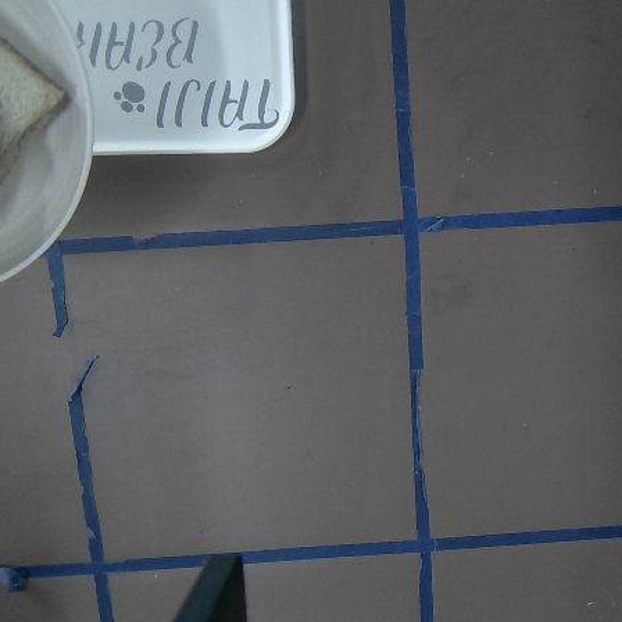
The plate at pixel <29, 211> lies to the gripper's left.
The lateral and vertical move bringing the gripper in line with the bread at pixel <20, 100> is 19.5 centimeters to the left and 15.5 centimeters up.
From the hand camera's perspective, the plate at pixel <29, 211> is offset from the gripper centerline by 10.1 centimeters up.
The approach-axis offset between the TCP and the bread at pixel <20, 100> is 17.6 centimeters.
